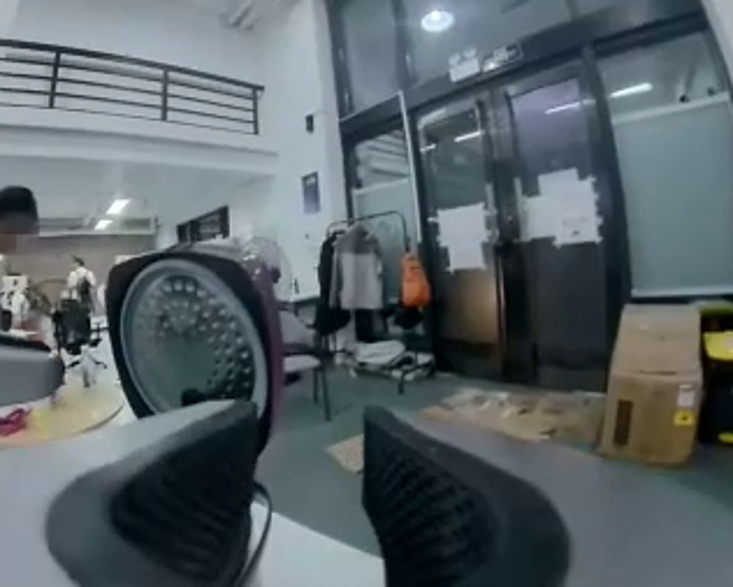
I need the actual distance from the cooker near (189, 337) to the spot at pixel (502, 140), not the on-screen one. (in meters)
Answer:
~2.90 m.
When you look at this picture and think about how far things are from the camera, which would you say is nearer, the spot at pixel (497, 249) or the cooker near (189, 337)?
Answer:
The cooker near (189, 337).
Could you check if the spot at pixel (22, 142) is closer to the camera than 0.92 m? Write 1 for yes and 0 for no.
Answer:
0
